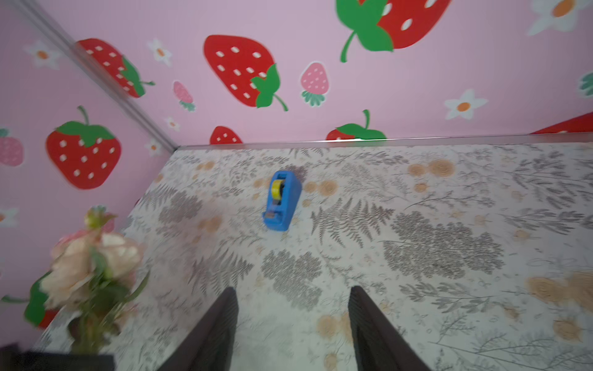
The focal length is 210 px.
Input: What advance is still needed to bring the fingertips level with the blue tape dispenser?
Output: 13.1 in
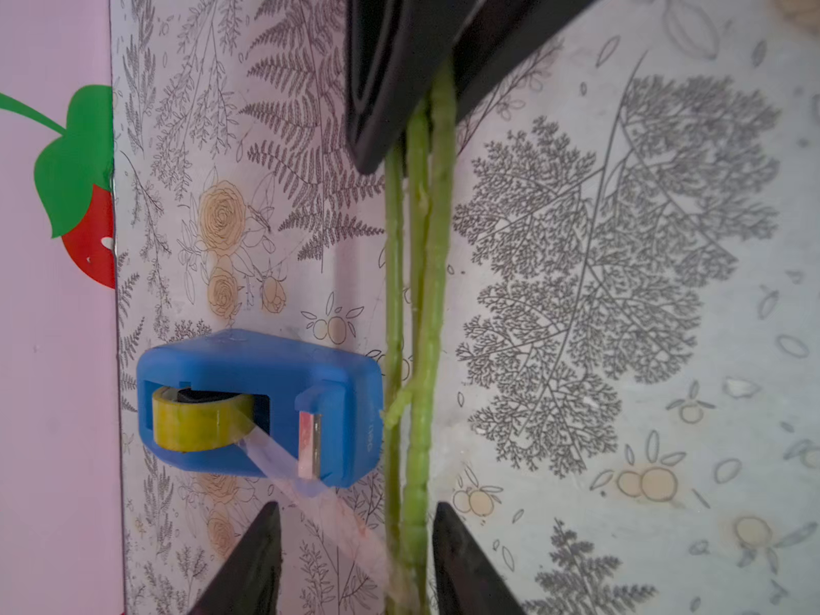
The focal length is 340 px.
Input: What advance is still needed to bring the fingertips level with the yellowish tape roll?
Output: 1.6 in
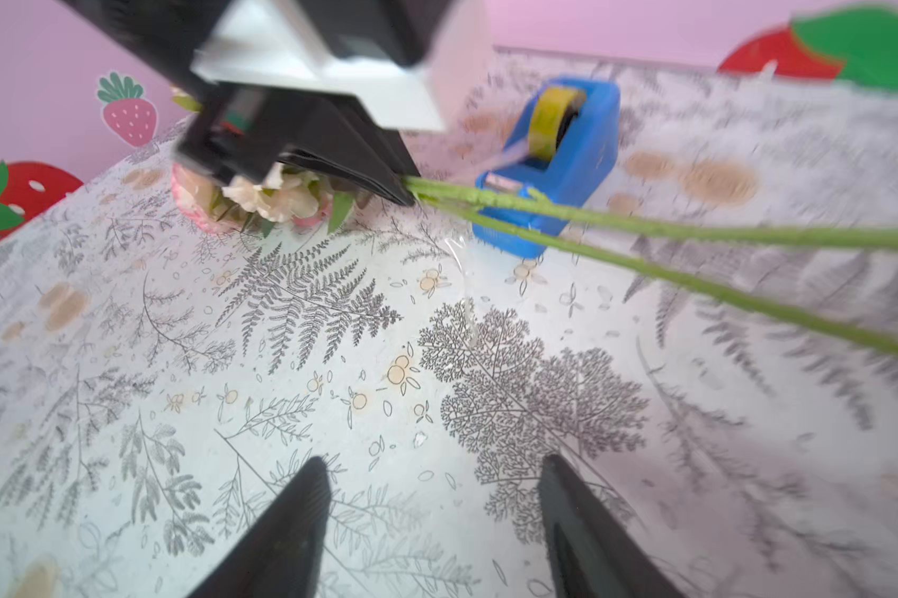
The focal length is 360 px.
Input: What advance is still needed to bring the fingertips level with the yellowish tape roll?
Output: 6.7 in
